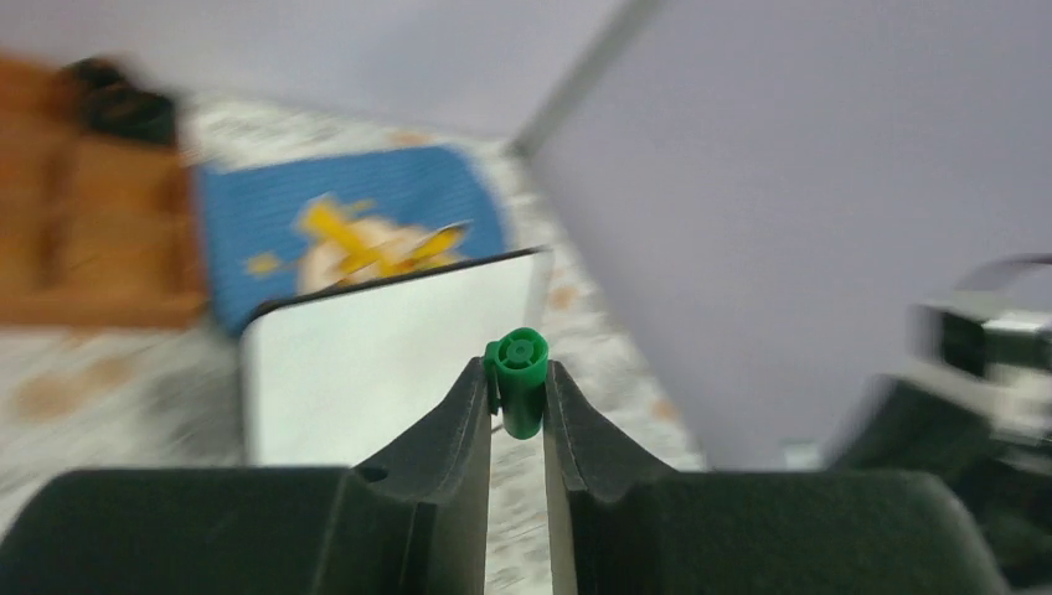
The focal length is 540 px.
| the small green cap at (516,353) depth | 12.0 cm. |
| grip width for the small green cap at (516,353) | 1.3 cm. |
